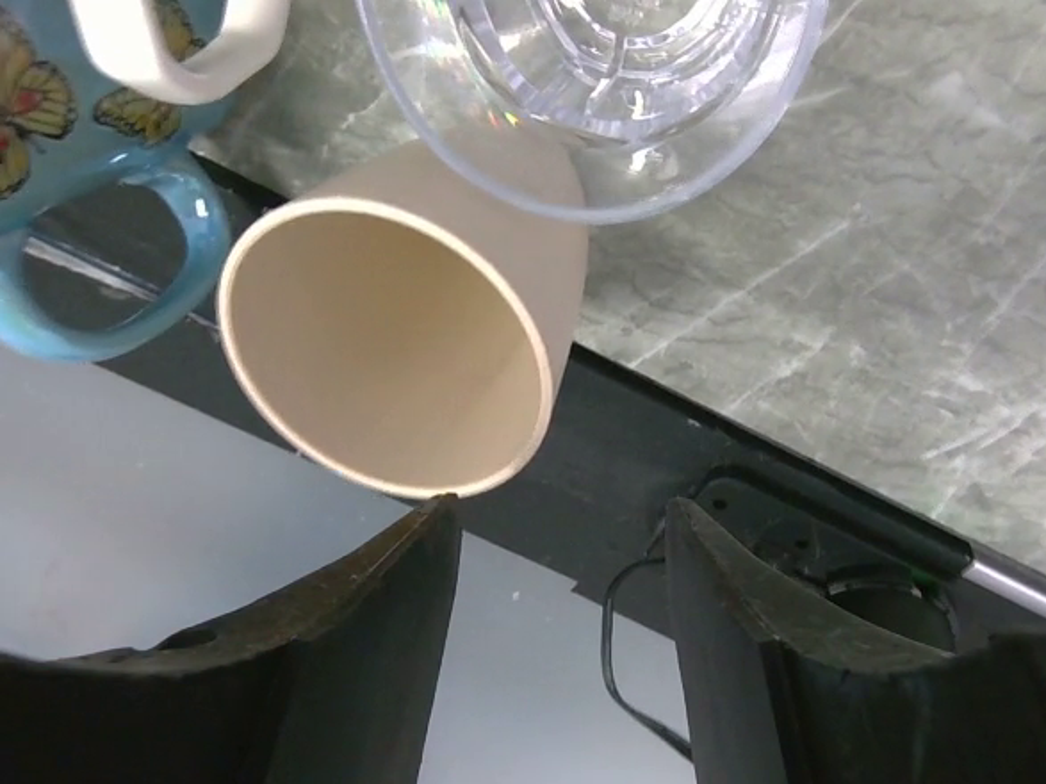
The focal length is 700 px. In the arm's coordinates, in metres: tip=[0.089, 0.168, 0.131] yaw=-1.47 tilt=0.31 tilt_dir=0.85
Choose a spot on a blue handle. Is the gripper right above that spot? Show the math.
Blue handle: pixel (29, 330)
Where the gripper would land: (647, 267)
Error right in the image ≈ -0.146 m
Error up in the image ≈ 0.017 m, after correcting for the viewing angle (in raw pixels, the point is below the landing spot)
Image right, in the arm's axes = (cos(yaw), sin(yaw)) = (cos(-1.47), sin(-1.47)) = (0.101, -0.995)
Image up, in the arm's axes = (-sin(yaw), cos(yaw)) = (0.995, 0.101)
Move = error right × image right + error up × image up = -0.146 × (0.101, -0.995) + 0.017 × (0.995, 0.101) = (0.002, 0.147) m
New position = tip + move = (0.089, 0.168) + (0.002, 0.147) = (0.091, 0.315) m
Length of the move = √(0.002² + 0.147²) = 0.147 m
Lined up (within 0.02 m)? 0.147 ≥ 0.02, so no
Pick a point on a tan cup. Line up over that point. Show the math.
Tan cup: pixel (398, 307)
Where the gripper would land: (647, 267)
Error right in the image ≈ -0.063 m
Error up in the image ≈ 0.010 m, after correcting for the viewing angle (in raw pixels, the point is below the landing spot)
Image right, in the arm's axes = (cos(yaw), sin(yaw)) = (cos(-1.47), sin(-1.47)) = (0.101, -0.995)
Image up, in the arm's axes = (-sin(yaw), cos(yaw)) = (0.995, 0.101)
Move = error right × image right + error up × image up = -0.063 × (0.101, -0.995) + 0.010 × (0.995, 0.101) = (0.004, 0.064) m
New position = tip + move = (0.089, 0.168) + (0.004, 0.064) = (0.093, 0.232) m
Length of the move = √(0.004² + 0.064²) = 0.064 m
Already lined up (within 0.02 m)? 0.064 ≥ 0.02, so no
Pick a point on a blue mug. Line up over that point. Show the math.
Blue mug: pixel (81, 132)
Where the gripper would land: (647, 267)
Error right in the image ≈ -0.131 m
Error up in the image ≈ 0.060 m
Image right, in the arm's axes = (cos(yaw), sin(yaw)) = (cos(-1.47), sin(-1.47)) = (0.101, -0.995)
Image up, in the arm's axes = (-sin(yaw), cos(yaw)) = (0.995, 0.101)
Move = error right × image right + error up × image up = -0.131 × (0.101, -0.995) + 0.060 × (0.995, 0.101) = (0.046, 0.136) m
New position = tip + move = (0.089, 0.168) + (0.046, 0.136) = (0.135, 0.304) m
Length of the move = √(0.046² + 0.136²) = 0.144 m
Already lined up (within 0.02 m)? 0.144 ≥ 0.02, so no
